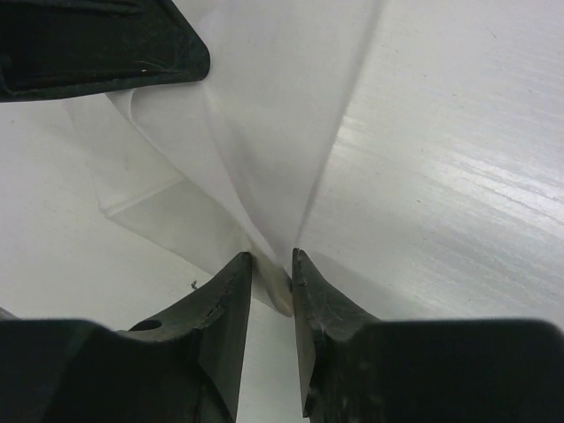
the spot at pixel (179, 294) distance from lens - 18.6 centimeters
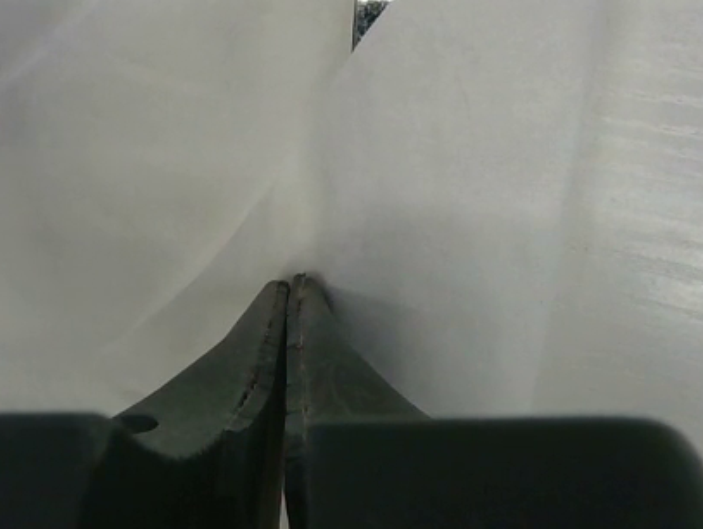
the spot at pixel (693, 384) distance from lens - 13.8 centimeters
